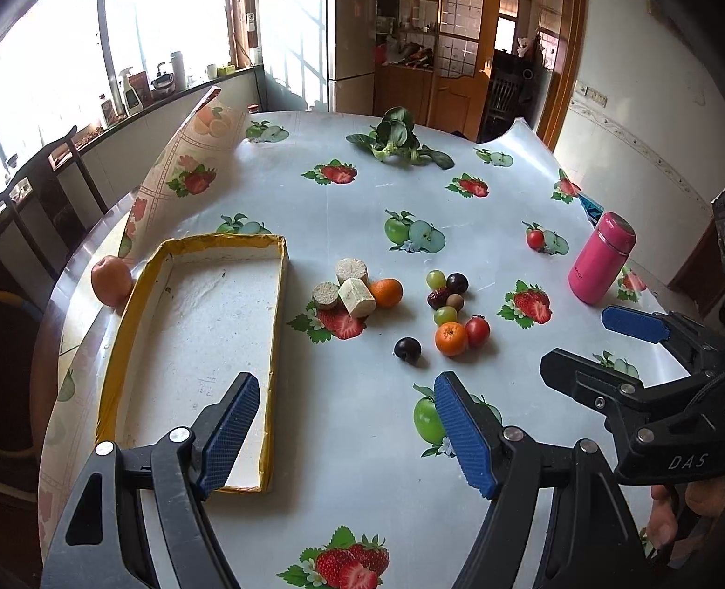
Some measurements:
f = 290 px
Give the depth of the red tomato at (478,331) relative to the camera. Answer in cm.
29.1 centimeters
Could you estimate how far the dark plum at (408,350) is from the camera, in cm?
28.3 centimeters
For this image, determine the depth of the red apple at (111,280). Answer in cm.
28.7 centimeters
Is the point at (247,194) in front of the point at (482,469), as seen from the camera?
Nope
